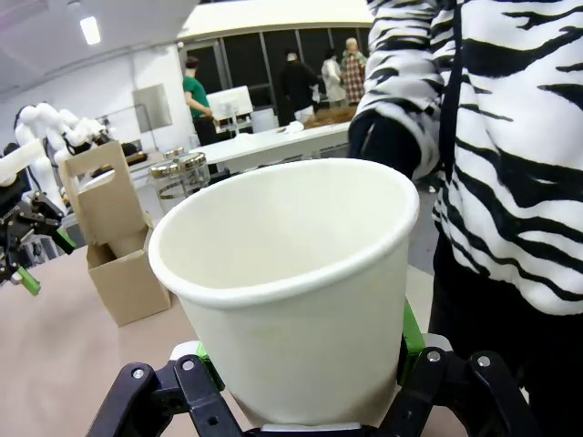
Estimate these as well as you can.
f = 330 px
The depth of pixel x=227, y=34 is 5.71 m.
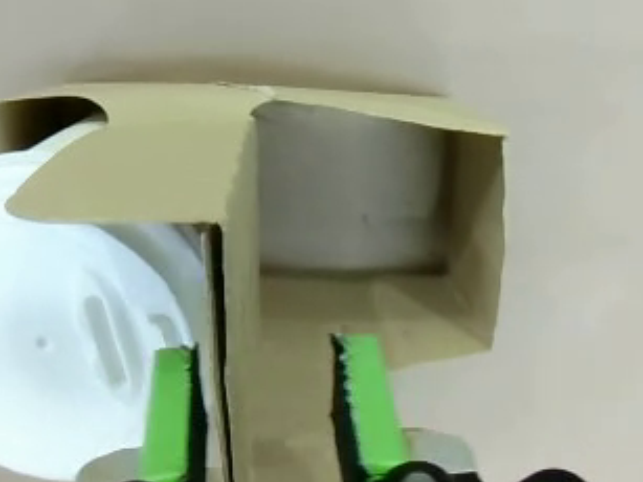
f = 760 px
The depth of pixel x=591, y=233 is 0.36 m.
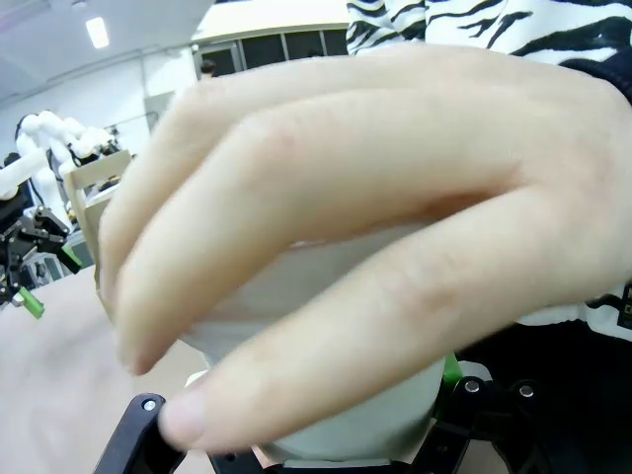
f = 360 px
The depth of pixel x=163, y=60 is 5.29 m.
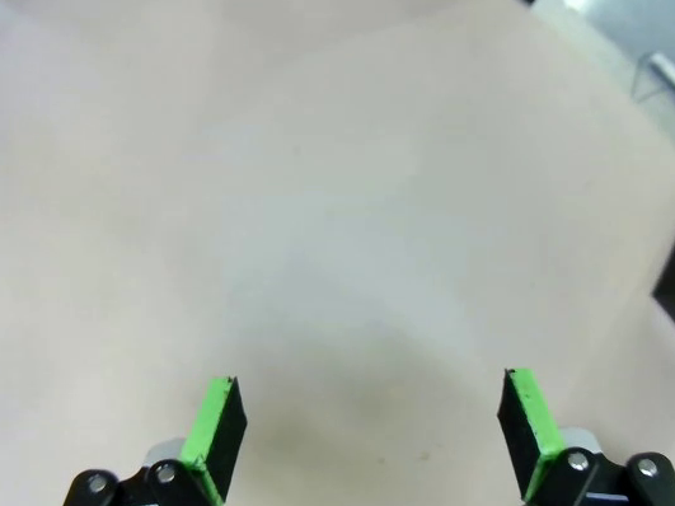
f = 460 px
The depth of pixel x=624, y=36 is 1.45 m.
